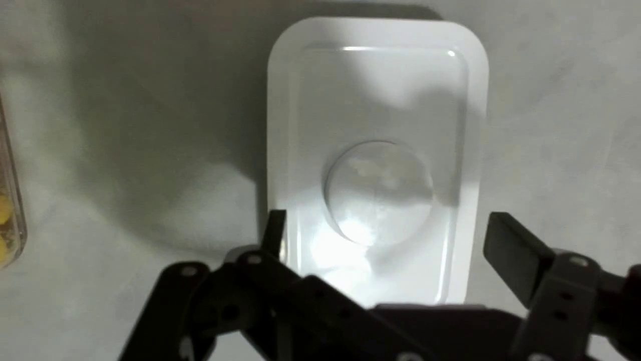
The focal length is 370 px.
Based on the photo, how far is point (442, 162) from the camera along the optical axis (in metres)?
0.21

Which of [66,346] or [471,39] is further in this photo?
[66,346]

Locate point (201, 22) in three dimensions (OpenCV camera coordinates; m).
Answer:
(-0.061, -0.081, 0.186)

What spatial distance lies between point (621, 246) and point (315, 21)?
25.2cm

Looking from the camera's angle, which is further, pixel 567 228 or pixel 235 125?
pixel 567 228

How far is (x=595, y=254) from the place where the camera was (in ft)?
0.83

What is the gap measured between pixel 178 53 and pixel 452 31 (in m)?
0.14

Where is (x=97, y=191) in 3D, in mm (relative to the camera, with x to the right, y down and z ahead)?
(-123, 5, 201)

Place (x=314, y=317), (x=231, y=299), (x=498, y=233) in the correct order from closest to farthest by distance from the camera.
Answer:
(x=314, y=317) < (x=231, y=299) < (x=498, y=233)

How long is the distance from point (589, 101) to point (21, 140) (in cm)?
32.0

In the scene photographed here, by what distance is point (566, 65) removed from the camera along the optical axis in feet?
0.70

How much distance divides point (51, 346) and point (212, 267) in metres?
0.11

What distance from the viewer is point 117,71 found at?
18.7 centimetres

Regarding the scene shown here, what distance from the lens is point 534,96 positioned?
21.7cm

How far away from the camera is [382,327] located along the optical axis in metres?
0.08

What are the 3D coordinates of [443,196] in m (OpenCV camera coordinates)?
(0.073, 0.008, 0.219)

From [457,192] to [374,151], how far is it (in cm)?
5.9

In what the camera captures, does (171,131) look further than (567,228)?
No

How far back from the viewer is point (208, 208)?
21.1 centimetres

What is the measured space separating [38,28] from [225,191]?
0.12 meters

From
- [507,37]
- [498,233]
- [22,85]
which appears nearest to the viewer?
[498,233]

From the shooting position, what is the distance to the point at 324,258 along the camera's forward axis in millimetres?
216

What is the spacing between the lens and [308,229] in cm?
21.1
